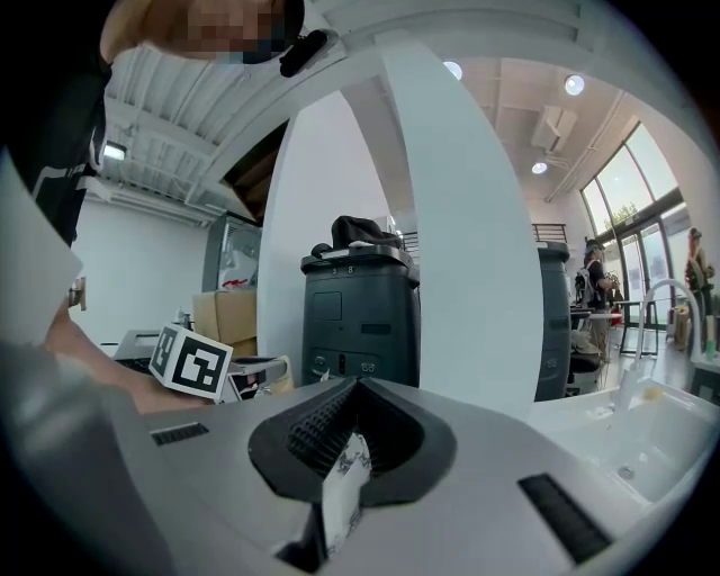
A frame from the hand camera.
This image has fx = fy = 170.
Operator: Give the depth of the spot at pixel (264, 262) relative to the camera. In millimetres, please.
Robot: Roughly 827 millimetres from the viewpoint.
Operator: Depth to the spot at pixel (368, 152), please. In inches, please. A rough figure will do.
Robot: 90 inches from the camera.
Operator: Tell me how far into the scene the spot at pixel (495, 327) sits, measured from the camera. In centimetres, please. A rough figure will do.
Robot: The depth is 22 centimetres.
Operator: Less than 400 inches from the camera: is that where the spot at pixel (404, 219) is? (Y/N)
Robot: Y.
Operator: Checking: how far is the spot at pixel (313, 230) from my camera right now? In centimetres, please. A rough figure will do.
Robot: Its depth is about 112 centimetres.
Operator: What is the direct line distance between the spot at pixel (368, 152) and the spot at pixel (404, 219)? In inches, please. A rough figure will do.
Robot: Just about 142 inches.
